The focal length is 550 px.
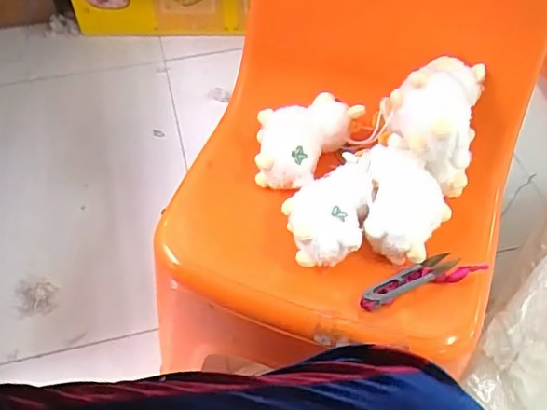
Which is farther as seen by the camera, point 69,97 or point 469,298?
point 69,97

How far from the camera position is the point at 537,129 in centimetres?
106.5

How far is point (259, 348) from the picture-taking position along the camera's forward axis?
1.702 ft

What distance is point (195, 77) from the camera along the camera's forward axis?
1.118m

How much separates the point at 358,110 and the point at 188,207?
21.0cm

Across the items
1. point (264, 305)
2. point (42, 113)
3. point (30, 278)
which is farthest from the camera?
point (42, 113)

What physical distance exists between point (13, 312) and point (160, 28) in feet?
2.181

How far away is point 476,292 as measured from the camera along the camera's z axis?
0.503 meters

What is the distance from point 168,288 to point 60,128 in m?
0.637

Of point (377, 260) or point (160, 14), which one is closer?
point (377, 260)

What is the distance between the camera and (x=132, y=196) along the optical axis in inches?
37.95

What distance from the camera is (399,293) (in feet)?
1.626

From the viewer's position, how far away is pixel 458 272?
19.71 inches

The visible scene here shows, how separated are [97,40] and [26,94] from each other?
0.186 meters

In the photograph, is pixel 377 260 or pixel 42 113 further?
pixel 42 113

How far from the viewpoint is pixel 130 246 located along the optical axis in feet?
2.994

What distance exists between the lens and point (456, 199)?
1.898 ft

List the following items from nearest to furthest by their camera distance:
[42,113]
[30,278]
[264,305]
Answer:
[264,305] < [30,278] < [42,113]

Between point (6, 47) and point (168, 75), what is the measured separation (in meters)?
0.343

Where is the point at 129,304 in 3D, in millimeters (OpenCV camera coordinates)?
(-218, 151, 838)

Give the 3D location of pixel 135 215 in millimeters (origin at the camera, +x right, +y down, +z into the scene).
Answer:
(-236, 18, 944)

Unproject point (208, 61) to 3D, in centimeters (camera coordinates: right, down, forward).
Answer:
(-13.7, -30.1, 115.9)

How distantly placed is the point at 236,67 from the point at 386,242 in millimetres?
753
